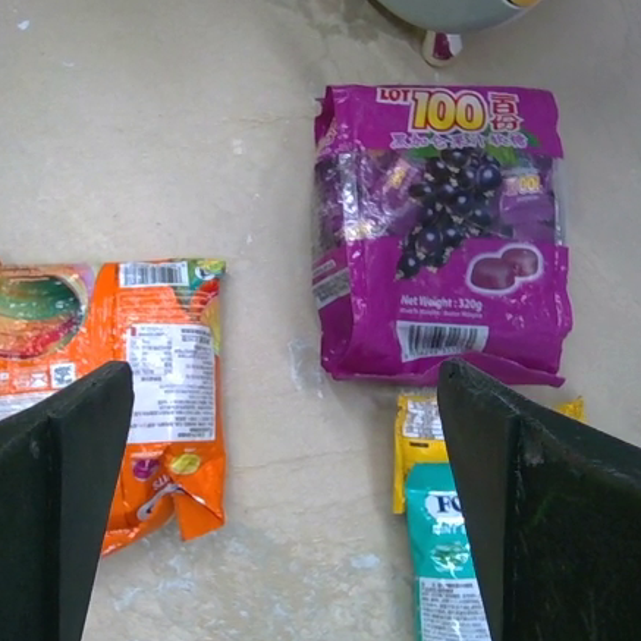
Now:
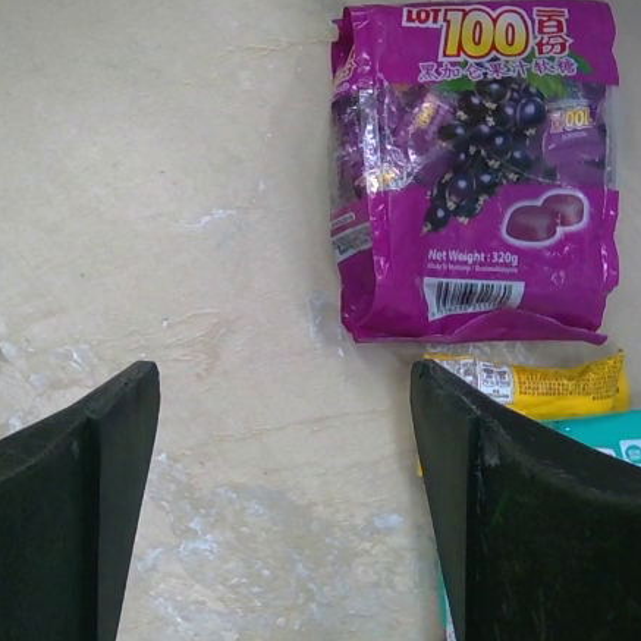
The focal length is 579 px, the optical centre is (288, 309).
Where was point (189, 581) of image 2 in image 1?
[167, 622]
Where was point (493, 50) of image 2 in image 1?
[455, 125]
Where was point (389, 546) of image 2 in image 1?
[366, 587]
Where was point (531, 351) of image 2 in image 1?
hidden
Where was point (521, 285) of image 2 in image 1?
[485, 329]
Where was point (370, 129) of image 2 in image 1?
[349, 187]
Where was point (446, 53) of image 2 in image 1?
[415, 126]
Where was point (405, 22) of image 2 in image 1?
[379, 99]
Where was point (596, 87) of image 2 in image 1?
[544, 158]
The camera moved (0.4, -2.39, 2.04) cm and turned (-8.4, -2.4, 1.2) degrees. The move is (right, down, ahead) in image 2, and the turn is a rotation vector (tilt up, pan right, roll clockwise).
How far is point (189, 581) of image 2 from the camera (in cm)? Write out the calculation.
Match in image 1: (167, 622)
Lens distortion: small
Corrected for the turn = (167, 622) rotated by (8.4, 2.4, -1.2) degrees = (204, 520)
Shift in y = 520 - 581 = -61 px
Pixels from centre = 520 - 309 = 211 px
Depth = (focal length * move down - pixels from centre * move ahead) / shift = (579 * (-2.39) - 211 * 2.04) / (-61) = (-1383.81 - 430.44) / (-61) = -1814.25 / (-61) = 29.7 cm
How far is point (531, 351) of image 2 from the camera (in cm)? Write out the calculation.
Match in image 1: hidden, so can't triangulate
Depth ≈ 31.8 cm
